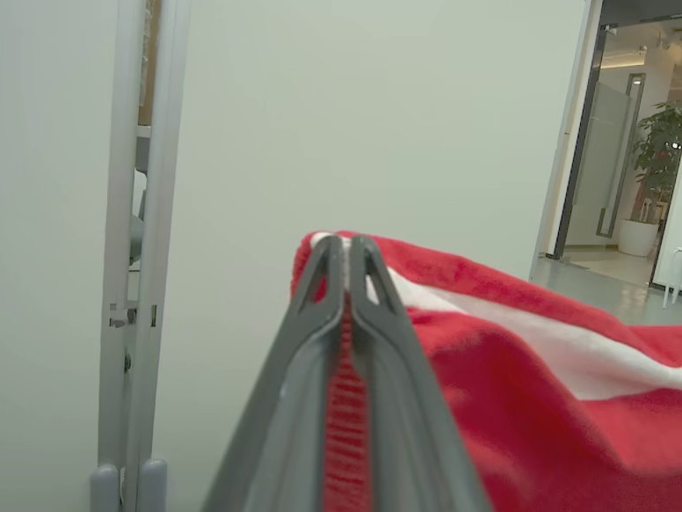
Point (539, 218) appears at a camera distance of 115.8 centimeters.
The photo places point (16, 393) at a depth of 59.1 centimeters.
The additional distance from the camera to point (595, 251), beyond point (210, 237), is 364.3 centimeters.
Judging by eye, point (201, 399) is 74.3 centimeters from the camera.
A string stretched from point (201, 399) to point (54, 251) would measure 34.2 centimeters.
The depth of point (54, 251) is 56.9 centimeters.
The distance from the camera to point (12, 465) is 61.3 centimeters.
